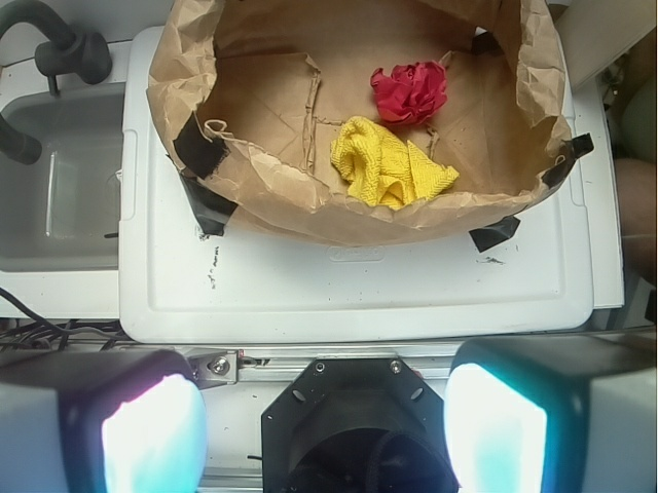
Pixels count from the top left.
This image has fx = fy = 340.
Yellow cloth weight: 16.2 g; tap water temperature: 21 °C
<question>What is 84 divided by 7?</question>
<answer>12</answer>
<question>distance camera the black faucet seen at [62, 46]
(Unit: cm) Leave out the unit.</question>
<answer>29.6</answer>
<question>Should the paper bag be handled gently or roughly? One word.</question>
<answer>Gently</answer>
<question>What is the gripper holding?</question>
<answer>Nothing</answer>
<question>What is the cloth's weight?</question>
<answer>16.2 g</answer>
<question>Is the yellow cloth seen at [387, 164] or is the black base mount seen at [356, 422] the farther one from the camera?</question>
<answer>yellow cloth</answer>
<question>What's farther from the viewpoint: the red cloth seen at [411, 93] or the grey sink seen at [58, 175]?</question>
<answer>grey sink</answer>
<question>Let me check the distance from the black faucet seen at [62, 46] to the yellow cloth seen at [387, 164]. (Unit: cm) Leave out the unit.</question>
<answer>32.6</answer>
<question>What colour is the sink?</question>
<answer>The sink is grey.</answer>
